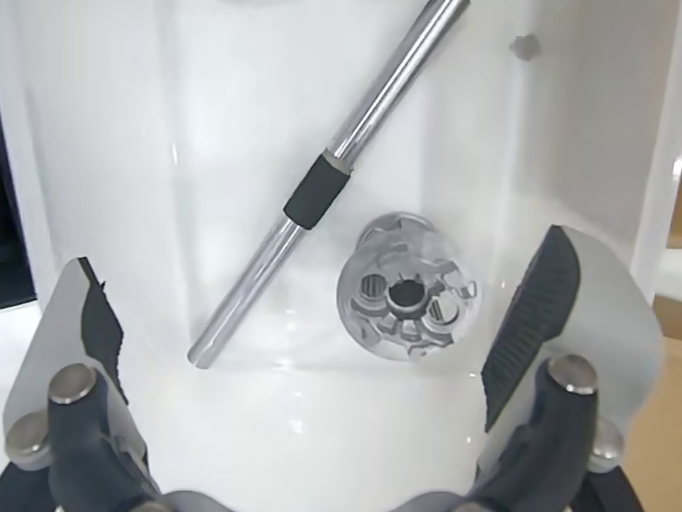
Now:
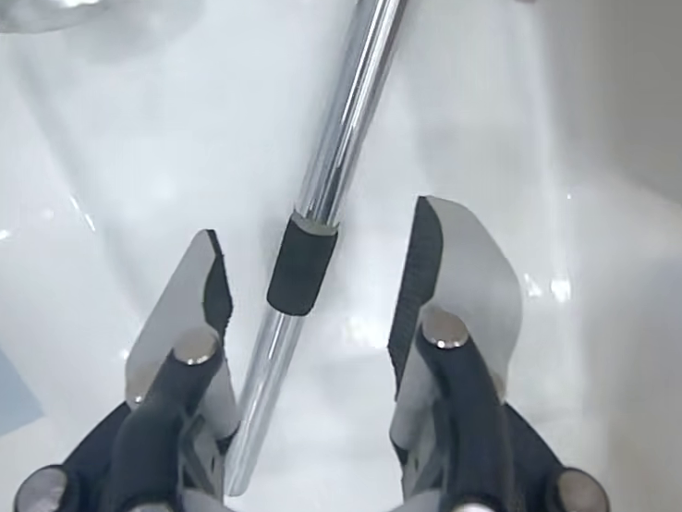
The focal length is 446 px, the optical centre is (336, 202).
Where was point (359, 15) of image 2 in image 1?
[412, 31]
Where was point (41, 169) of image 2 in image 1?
[147, 63]
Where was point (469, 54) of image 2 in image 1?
[477, 81]
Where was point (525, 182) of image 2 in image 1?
[489, 182]
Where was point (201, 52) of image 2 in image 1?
[297, 19]
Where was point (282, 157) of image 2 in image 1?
[326, 111]
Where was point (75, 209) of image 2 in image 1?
[160, 101]
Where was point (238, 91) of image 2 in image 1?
[312, 54]
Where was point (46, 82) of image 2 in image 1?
[178, 3]
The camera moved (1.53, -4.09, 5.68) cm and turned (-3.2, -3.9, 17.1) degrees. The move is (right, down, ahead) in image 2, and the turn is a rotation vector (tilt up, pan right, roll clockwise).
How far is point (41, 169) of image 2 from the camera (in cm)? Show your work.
In image 1: (147, 63)
Lens distortion: small
Without the rotation = (147, 63) rotated by (3.2, 3.9, -17.1) degrees = (144, 97)
Parallax in x = 144 − 41 = 103 px
Pixels from centre = 144 − 336 = -192 px
Depth = (focal length × move right − pixels from centre × move ahead) / parallax = (446 × 1.53 − (-192) × 5.68) / 103 = (682.38 − (-1090.56)) / 103 = 1772.94 / 103 = 17.2 cm
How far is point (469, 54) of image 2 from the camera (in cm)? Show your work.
In image 1: (477, 81)
Lens distortion: small
Without the rotation = (477, 81) rotated by (3.2, 3.9, -17.1) degrees = (466, 9)
Parallax in y = 9 − 54 = -45 px
Pixels from centre = 9 − 202 = -193 px
Depth = (focal length × move down − pixels from centre × move ahead) / parallax = (446 × (-4.09) − (-193) × 5.68) / (-45) = (-1824.14 − (-1096.24)) / (-45) = -727.9 / (-45) = 16.2 cm
